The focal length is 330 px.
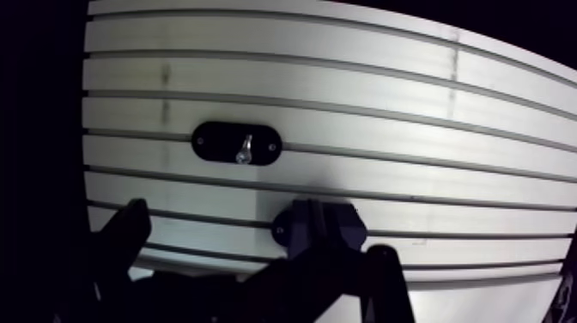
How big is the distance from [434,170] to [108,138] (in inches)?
16.29

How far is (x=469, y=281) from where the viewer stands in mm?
426

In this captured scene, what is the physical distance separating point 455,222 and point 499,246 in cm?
10.3

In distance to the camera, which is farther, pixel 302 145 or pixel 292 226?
pixel 302 145

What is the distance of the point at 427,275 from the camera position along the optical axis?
1.389 feet

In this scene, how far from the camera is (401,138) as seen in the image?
37.4 centimetres

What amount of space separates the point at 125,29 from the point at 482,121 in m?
0.463

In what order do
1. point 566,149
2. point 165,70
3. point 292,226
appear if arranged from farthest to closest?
1. point 566,149
2. point 165,70
3. point 292,226

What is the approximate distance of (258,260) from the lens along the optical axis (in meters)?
0.419

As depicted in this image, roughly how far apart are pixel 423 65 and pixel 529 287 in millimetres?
417

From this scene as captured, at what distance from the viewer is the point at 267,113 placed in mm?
369

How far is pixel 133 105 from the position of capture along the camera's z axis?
365 millimetres

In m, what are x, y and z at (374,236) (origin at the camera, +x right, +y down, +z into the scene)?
(0.115, 0.085, 0.407)

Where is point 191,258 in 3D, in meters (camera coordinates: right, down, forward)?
(-0.125, 0.117, 0.416)

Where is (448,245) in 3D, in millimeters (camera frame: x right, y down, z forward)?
(228, 104, 410)

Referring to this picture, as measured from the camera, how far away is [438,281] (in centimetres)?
42.7

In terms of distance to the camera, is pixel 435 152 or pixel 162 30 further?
pixel 435 152

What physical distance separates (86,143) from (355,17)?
37.1cm

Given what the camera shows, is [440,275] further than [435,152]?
Yes

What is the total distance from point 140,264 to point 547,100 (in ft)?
2.054

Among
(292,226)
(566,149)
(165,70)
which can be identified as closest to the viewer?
(292,226)

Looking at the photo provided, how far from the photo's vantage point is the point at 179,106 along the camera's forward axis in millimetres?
366

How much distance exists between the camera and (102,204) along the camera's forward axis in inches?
15.88
